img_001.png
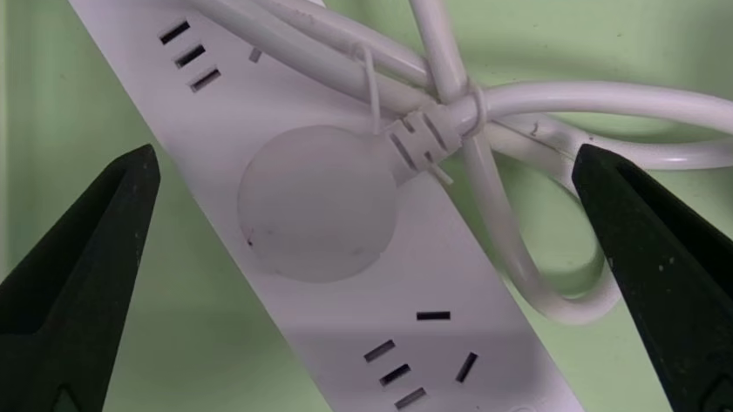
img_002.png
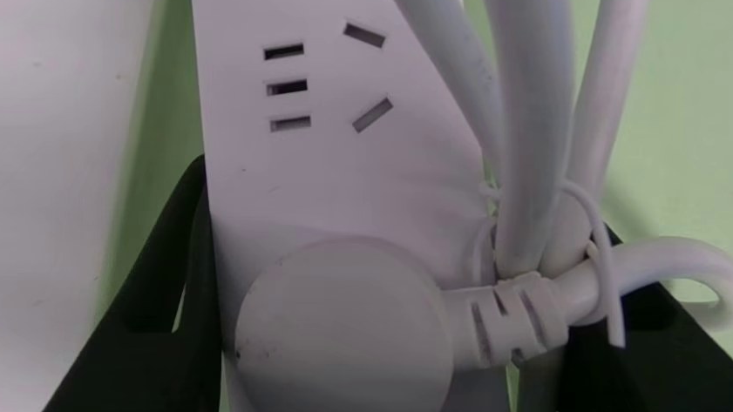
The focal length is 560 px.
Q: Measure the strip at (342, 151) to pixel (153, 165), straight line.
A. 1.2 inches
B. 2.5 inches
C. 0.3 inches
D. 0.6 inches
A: B.
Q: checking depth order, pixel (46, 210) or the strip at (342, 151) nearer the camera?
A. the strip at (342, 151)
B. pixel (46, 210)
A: A.
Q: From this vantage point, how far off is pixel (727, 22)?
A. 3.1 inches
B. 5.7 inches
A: B.
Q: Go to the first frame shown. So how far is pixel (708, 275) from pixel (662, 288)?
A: 0.4 inches
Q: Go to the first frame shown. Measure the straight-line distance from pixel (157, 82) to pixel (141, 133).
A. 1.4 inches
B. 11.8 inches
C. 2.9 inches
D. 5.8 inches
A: A.
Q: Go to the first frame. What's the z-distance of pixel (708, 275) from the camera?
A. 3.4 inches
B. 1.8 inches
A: A.
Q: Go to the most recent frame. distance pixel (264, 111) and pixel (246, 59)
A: 0.4 inches
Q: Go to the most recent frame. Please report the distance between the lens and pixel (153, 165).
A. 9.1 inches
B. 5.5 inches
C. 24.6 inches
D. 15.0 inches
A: B.
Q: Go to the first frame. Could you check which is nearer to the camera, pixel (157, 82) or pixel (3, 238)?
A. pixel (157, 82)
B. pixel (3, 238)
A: A.
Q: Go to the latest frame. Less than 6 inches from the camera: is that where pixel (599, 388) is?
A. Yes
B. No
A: A.
